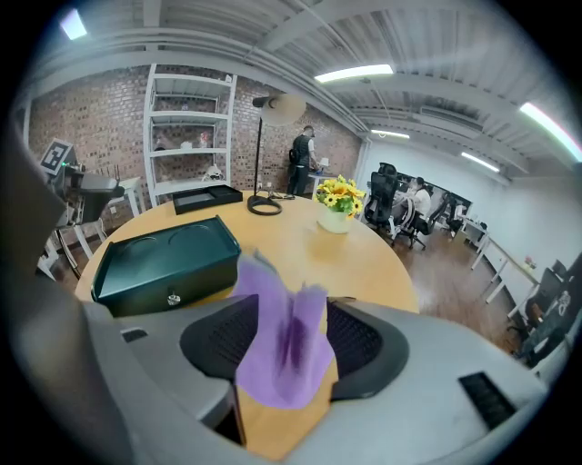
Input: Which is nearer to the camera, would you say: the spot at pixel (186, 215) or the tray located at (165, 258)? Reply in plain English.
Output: The tray located at (165, 258), I think.
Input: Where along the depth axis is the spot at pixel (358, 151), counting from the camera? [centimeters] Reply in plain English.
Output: Roughly 504 cm.
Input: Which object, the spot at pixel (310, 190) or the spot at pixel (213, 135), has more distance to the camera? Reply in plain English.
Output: Farther: the spot at pixel (310, 190)
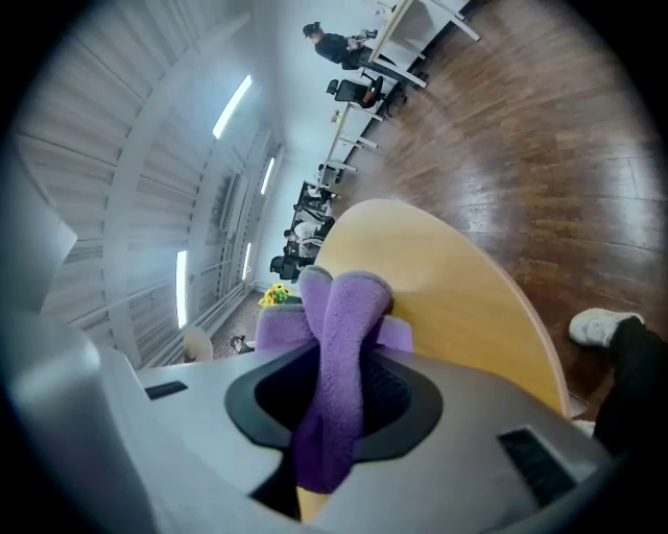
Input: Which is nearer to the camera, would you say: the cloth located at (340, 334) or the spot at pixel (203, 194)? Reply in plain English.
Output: The cloth located at (340, 334), I think.
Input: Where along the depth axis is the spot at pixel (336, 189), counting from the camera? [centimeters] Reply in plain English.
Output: Roughly 429 cm.
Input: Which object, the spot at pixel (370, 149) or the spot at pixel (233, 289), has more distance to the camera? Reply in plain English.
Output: Farther: the spot at pixel (233, 289)
